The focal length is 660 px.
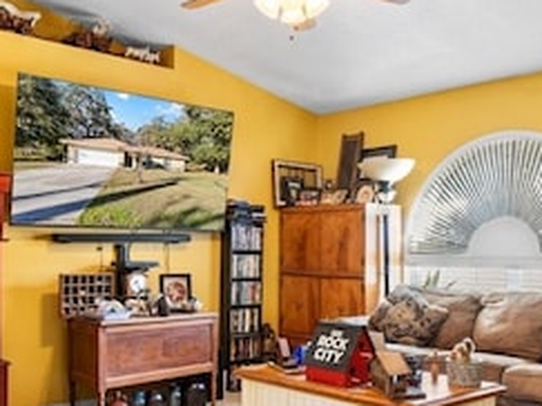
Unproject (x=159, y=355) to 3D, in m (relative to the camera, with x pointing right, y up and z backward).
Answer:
(-0.81, -1.13, -4.86)

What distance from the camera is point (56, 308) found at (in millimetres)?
4997

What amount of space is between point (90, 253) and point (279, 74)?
2173mm

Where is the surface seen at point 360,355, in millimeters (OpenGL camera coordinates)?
(449, -763, -3210)

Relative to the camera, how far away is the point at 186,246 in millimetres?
5662

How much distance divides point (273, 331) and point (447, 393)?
3.18 metres

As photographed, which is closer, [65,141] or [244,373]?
[244,373]

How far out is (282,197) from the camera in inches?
246

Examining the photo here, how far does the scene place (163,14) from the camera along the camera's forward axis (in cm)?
513

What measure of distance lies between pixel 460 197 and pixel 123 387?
3022 millimetres

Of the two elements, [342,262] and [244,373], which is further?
[342,262]

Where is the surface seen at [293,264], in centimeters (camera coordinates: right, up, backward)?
(22, -58, -606)

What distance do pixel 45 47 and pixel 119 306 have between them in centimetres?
192

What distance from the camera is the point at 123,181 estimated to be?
5105 millimetres

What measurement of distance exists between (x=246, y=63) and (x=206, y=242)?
1538mm

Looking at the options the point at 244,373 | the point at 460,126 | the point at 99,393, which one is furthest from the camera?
the point at 460,126

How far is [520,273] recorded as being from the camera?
16.3 ft

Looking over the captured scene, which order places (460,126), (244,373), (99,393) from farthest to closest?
(460,126) > (99,393) > (244,373)

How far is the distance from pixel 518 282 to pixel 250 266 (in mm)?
2288

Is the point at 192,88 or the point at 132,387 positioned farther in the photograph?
the point at 192,88

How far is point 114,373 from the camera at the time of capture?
15.1 ft

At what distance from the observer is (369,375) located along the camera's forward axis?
126 inches

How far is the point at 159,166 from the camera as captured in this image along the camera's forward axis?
528cm
